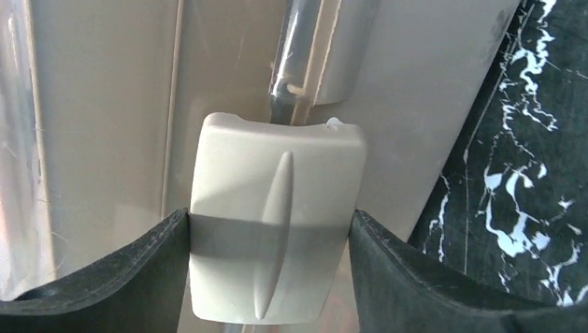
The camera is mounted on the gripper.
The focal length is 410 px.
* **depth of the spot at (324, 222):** 139 millimeters.
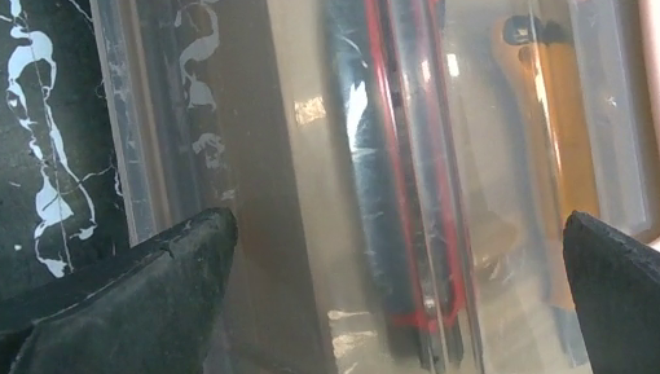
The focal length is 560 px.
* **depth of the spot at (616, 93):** 159 millimeters.
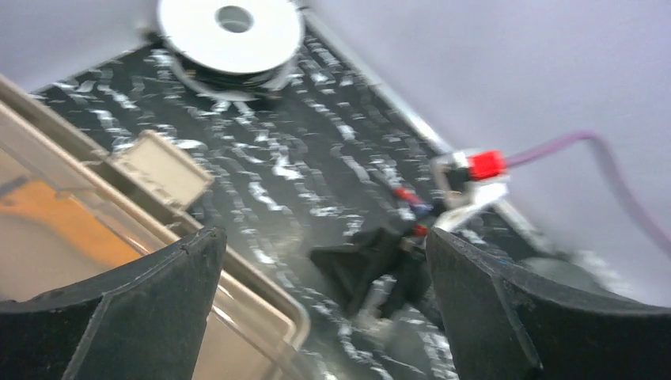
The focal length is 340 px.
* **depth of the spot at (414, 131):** 582 millimeters.
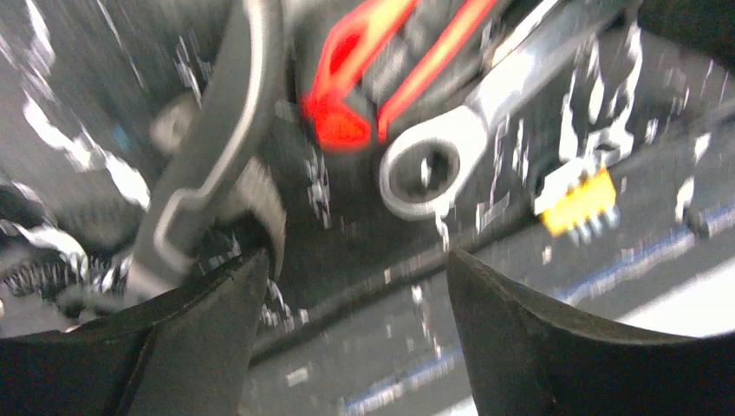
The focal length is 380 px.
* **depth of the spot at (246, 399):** 193 millimeters.
